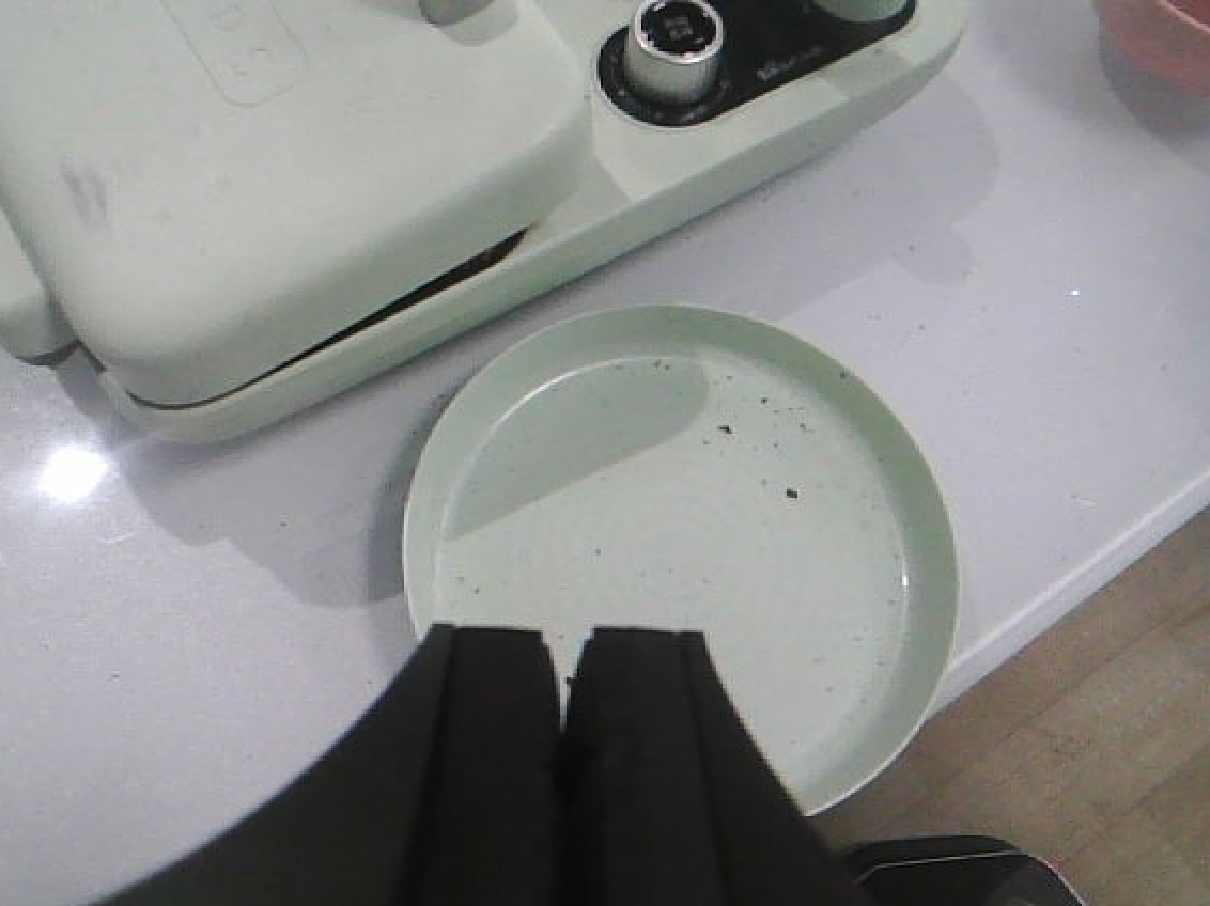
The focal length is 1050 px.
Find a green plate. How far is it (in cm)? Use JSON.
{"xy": [674, 469], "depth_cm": 37.6}
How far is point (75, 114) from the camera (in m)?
0.30
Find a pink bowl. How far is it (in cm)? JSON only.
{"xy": [1191, 43], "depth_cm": 44.4}
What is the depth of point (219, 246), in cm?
28.9
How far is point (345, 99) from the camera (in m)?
0.30
